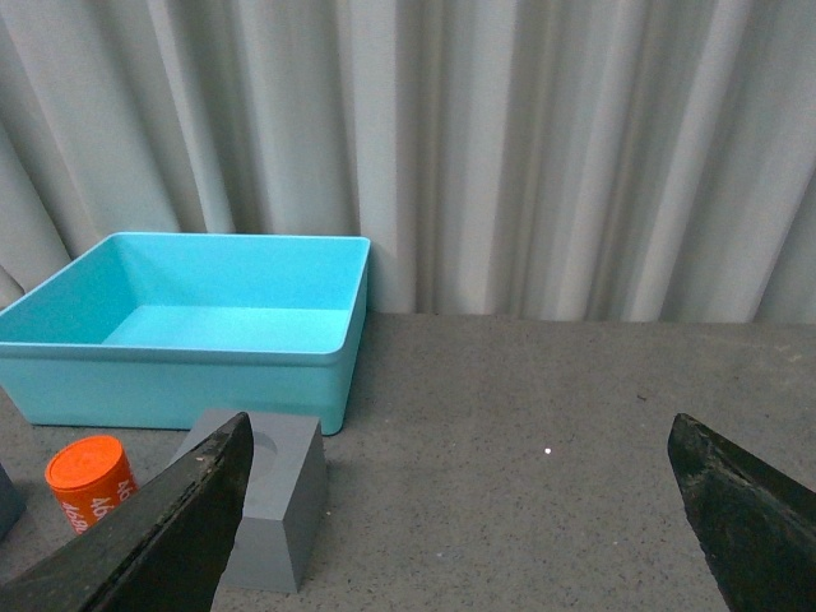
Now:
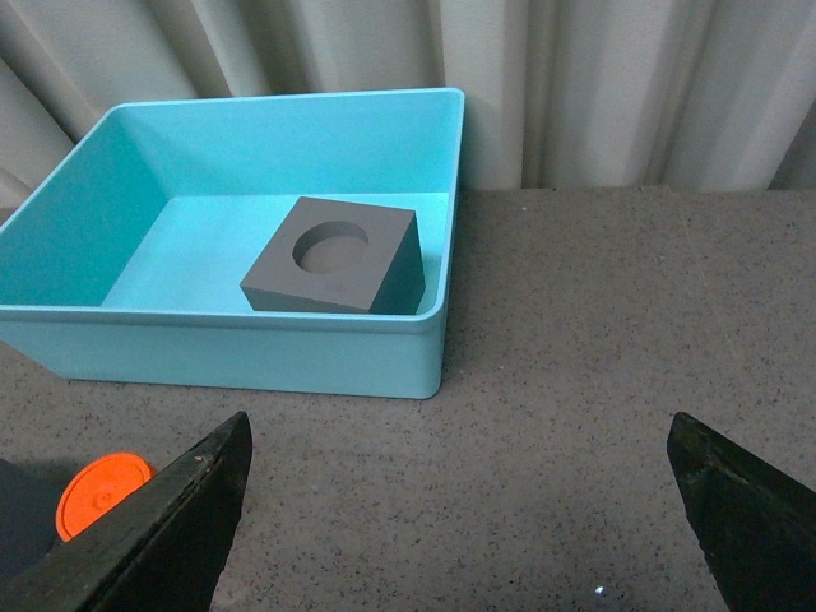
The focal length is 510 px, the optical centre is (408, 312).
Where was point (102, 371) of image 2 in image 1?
[70, 413]
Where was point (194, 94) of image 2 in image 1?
[178, 231]
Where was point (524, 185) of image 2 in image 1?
[416, 312]
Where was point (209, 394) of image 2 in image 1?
[156, 436]
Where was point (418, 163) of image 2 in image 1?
[338, 289]
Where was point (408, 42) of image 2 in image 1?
[335, 209]
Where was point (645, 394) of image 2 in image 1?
[485, 436]
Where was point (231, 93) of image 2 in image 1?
[206, 232]
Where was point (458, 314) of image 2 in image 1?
[358, 387]
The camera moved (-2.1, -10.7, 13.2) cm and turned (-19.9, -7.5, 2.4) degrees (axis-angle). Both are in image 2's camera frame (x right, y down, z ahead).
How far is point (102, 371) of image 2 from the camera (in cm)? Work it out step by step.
Match in image 1: (70, 413)
Lens distortion: small
Corrected for the turn = (70, 413) rotated by (19.9, 7.5, -2.4) degrees = (163, 245)
Parallax in y = 245 − 371 = -126 px
Pixels from centre = 245 − 312 = -67 px
Depth = (focal length × move down − pixels from centre × move ahead) ÷ parallax = (510 × (-10.7) − (-67) × 13.2) ÷ (-126) = (-5457 − (-884.4)) ÷ (-126) = -4572.6 ÷ (-126) = 36.3 cm
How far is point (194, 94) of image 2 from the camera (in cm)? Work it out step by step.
Match in image 1: (178, 231)
Lens distortion: small
Corrected for the turn = (178, 231) rotated by (19.9, 7.5, -2.4) degrees = (225, 50)
Parallax in y = 50 − 94 = -44 px
Pixels from centre = 50 − 312 = -262 px
Depth = (focal length × move down − pixels from centre × move ahead) ÷ parallax = (510 × (-10.7) − (-262) × 13.2) ÷ (-44) = (-5457 − (-3458.4)) ÷ (-44) = -1998.6 ÷ (-44) = 45.4 cm
